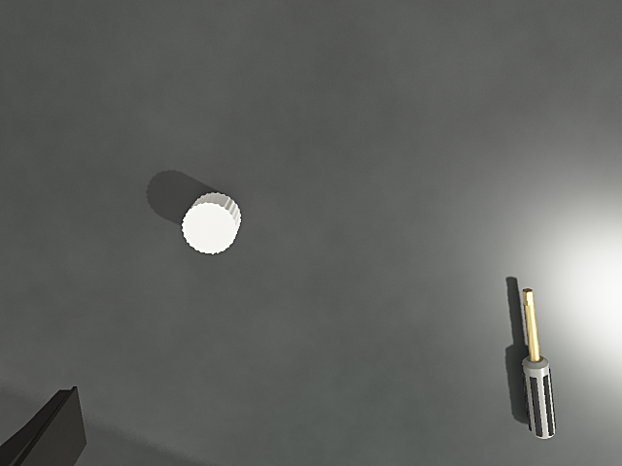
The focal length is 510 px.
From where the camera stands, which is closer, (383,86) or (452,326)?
(383,86)

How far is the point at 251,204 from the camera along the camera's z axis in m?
0.336

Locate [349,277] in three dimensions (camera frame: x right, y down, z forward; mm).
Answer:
(26, 31, 353)

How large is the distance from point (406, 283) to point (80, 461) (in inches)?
11.30

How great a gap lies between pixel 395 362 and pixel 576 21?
0.251 m

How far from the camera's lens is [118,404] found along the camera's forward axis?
382 millimetres

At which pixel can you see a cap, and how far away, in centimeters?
(212,223), 31.3 centimeters

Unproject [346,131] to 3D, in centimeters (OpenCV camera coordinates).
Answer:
(2.2, -6.4, 32.2)

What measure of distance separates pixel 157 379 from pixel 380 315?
0.556 ft

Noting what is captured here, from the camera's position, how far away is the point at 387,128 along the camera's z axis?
322 millimetres

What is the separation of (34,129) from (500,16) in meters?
0.291

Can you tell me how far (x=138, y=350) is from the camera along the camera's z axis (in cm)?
36.8

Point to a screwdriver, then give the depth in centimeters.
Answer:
(536, 378), 36.1 centimeters

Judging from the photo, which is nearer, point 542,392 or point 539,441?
point 542,392

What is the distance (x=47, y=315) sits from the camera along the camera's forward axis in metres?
0.358

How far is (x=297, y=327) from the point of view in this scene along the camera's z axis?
1.196 feet

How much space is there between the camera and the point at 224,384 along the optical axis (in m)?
0.378

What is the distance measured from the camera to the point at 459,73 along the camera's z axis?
12.30 inches

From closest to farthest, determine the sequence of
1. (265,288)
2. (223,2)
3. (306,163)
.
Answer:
1. (223,2)
2. (306,163)
3. (265,288)
